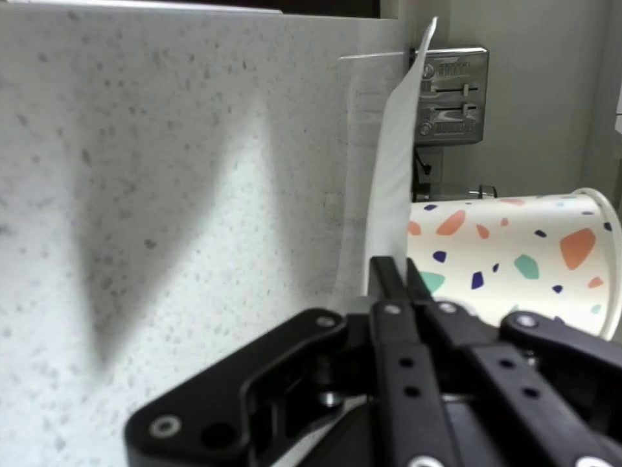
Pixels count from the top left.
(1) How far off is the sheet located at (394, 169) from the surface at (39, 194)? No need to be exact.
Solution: 12 cm
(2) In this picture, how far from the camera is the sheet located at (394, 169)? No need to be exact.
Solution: 18 cm
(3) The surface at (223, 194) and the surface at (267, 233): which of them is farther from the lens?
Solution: the surface at (267, 233)
